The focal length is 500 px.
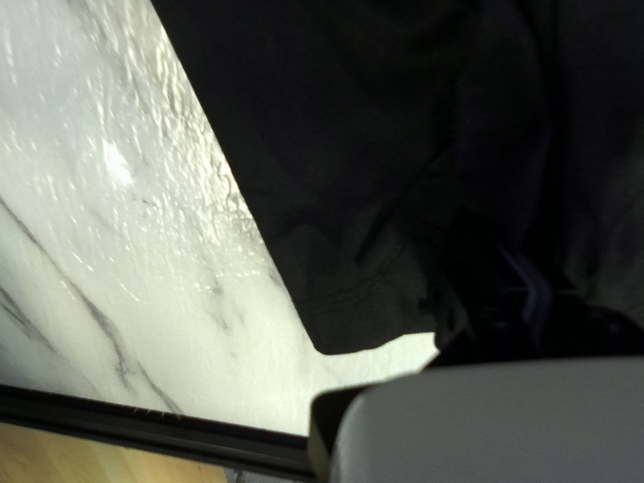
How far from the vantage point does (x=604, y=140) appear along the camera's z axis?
147 mm

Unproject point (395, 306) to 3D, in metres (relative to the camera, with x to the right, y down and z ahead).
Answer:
(0.027, 0.024, 0.193)

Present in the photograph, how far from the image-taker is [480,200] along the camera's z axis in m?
0.163

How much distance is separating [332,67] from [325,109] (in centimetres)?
1.3

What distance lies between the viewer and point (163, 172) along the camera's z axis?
7.29 inches

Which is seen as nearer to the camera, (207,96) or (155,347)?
(207,96)

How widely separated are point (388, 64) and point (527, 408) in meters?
0.106

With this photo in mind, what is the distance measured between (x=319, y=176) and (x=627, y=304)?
0.106 m

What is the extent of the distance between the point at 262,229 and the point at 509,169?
84 millimetres

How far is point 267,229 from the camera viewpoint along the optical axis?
186 millimetres

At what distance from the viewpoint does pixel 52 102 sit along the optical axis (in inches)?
6.95

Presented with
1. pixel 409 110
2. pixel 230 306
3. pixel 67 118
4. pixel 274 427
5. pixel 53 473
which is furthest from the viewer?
pixel 53 473

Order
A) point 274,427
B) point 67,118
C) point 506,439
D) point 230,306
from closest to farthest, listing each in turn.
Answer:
point 506,439 < point 67,118 < point 230,306 < point 274,427

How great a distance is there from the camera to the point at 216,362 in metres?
0.244

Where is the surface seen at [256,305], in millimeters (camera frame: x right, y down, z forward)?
(-28, 28, 216)

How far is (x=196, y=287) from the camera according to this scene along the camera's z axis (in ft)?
0.711

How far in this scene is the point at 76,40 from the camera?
162mm

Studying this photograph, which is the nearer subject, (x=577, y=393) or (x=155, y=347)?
(x=577, y=393)

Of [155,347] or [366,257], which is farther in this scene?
[155,347]

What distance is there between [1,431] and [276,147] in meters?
0.339

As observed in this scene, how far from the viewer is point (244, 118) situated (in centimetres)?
16.5

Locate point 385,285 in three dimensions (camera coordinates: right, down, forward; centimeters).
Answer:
(2.3, 1.6, 18.8)
